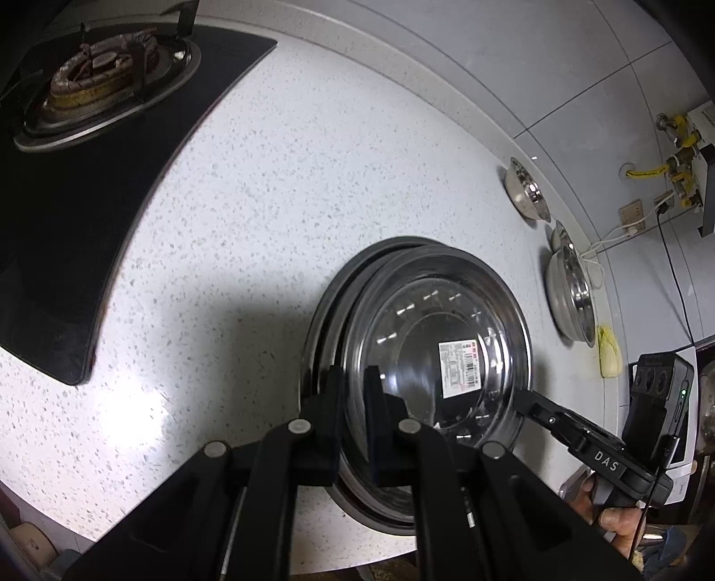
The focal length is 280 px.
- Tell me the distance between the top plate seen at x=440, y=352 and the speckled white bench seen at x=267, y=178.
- That's roughly 16.7 cm.
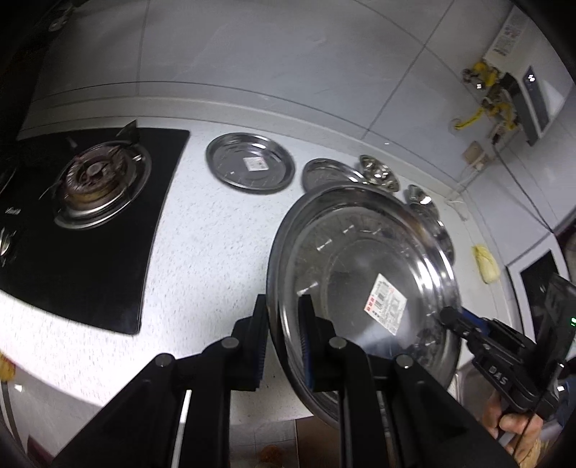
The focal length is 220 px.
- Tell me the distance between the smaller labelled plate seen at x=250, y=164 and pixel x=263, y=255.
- That's roughly 19.5 cm.
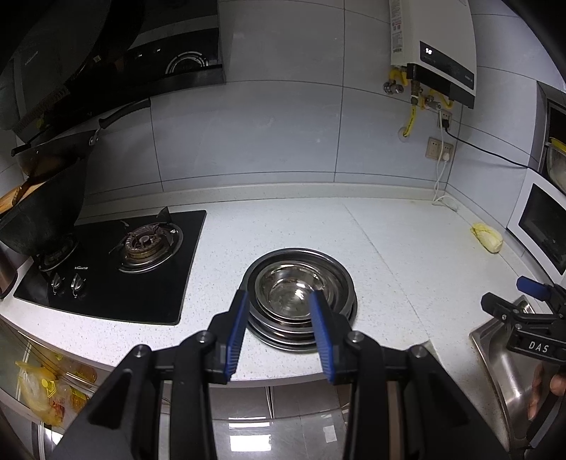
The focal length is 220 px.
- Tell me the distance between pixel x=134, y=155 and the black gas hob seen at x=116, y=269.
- That's roughly 38.8 cm.
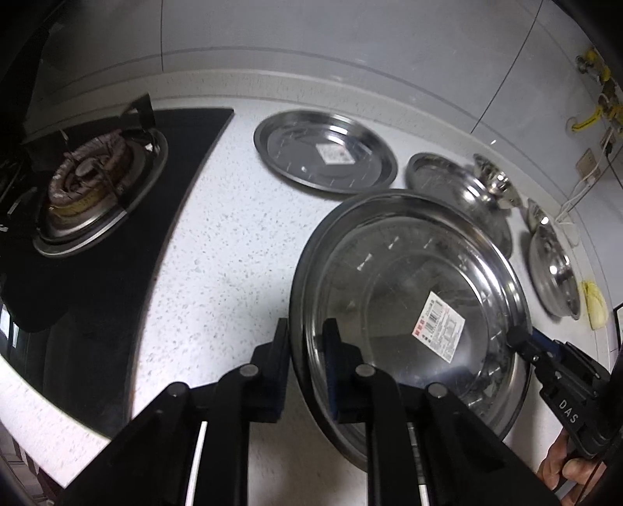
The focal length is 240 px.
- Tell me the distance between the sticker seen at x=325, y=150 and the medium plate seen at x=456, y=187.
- That's roughly 20.8 cm.
